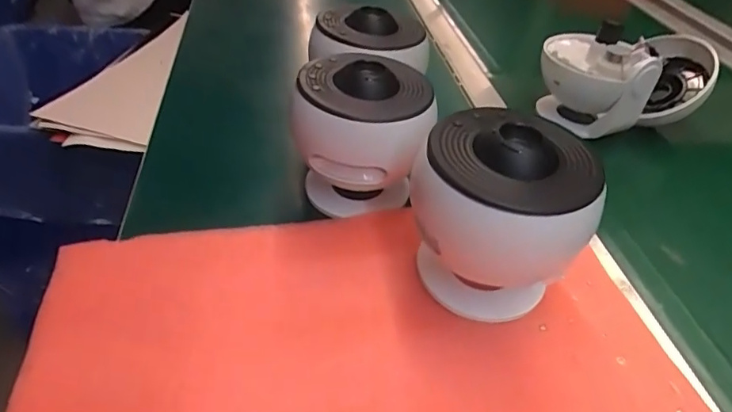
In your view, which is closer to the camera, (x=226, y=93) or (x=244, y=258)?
(x=244, y=258)

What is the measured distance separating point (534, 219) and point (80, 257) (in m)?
0.307

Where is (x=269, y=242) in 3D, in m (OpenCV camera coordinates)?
(-0.072, 0.027, 0.374)

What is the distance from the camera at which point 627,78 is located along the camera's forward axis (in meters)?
0.490

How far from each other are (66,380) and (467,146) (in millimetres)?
269

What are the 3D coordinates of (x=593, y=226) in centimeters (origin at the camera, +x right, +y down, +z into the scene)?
(13.3, 1.2, 29.4)

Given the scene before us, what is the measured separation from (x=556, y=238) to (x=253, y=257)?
0.677 feet

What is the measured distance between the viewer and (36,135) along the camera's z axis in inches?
28.89

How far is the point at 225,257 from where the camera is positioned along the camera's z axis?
0.364 meters

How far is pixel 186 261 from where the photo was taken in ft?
1.180

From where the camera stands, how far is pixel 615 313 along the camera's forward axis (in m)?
0.350

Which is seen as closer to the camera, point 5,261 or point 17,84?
point 5,261

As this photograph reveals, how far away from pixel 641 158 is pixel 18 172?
2.810ft

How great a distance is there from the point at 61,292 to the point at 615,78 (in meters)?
0.511

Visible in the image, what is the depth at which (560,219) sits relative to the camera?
27.2 centimetres

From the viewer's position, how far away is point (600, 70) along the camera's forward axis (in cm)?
50.3

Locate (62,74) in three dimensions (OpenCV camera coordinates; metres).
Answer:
(-0.612, -0.265, 1.014)

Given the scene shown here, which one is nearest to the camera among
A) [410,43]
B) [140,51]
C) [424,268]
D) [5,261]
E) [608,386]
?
[608,386]

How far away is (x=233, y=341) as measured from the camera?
12.53 inches

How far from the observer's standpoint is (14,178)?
0.760 m

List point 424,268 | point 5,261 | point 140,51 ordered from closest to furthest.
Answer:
point 424,268, point 5,261, point 140,51

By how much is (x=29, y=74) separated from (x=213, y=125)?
391mm

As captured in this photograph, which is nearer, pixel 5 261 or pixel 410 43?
pixel 410 43
